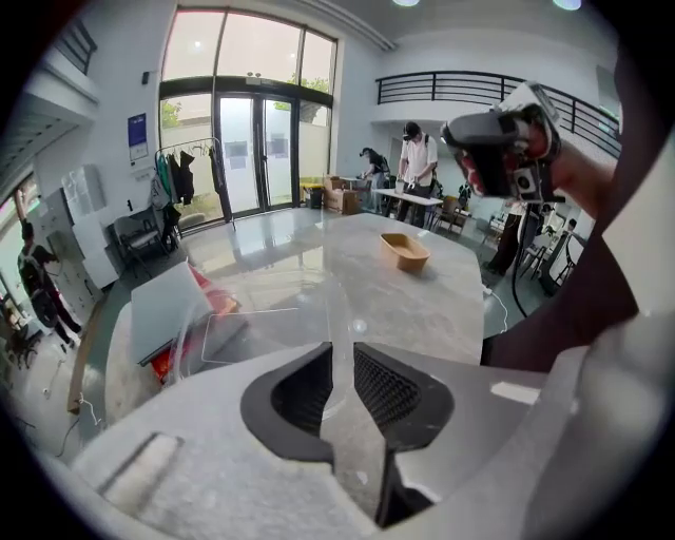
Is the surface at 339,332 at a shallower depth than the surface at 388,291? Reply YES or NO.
YES
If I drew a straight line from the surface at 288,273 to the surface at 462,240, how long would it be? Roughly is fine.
Estimated: 365 cm.
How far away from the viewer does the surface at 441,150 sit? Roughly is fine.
About 390 cm.
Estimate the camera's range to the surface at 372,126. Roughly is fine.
The camera is 353 cm from the surface at 372,126.
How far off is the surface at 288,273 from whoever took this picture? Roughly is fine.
The surface at 288,273 sits about 40 cm away.
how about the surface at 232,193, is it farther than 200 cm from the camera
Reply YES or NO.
YES
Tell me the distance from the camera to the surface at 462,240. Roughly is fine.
Looks like 283 cm.
